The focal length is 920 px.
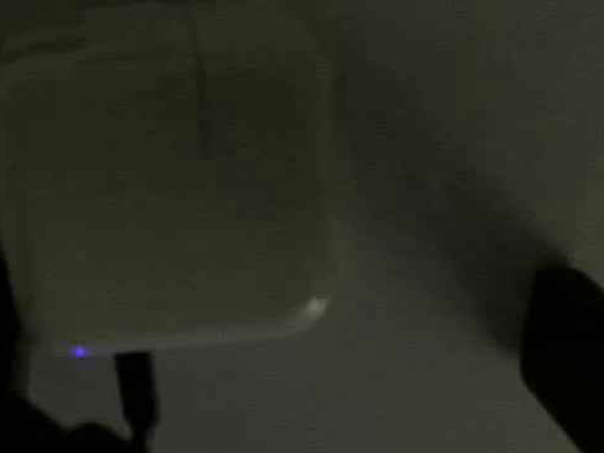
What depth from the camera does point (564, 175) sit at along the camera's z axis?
0.524 feet

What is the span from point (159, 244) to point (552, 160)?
2.83 inches

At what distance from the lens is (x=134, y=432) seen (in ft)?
0.54

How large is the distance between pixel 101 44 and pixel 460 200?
7.2 centimetres

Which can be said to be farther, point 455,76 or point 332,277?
point 455,76

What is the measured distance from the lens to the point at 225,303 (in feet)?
0.40

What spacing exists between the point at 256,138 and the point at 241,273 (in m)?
0.02

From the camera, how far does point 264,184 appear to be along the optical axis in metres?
0.12

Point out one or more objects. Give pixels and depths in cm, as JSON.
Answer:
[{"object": "white rounded-square plastic charger plug", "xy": [166, 183], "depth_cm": 11.4}]

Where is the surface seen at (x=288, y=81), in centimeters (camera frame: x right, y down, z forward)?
(-0.2, -1.8, 11.3)

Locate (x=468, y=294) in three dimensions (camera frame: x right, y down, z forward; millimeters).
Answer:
(27, 12, 166)

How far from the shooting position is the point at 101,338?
12.1 cm

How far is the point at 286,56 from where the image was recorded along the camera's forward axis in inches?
4.41

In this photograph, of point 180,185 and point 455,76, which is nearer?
point 180,185

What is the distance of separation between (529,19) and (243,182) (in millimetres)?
58

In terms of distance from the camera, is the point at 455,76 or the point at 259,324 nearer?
the point at 259,324

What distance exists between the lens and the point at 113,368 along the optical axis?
0.522ft

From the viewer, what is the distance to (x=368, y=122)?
0.15 meters
